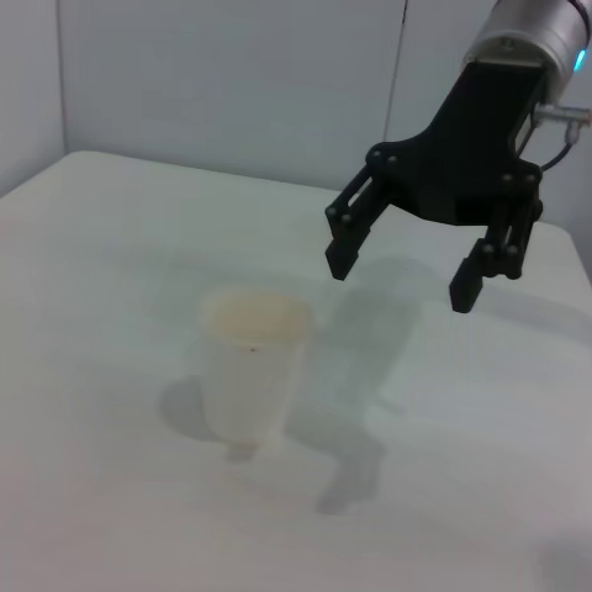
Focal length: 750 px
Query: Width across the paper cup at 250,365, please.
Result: Probably around 5.8 centimeters.
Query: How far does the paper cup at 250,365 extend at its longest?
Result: 9.8 centimeters, roughly.
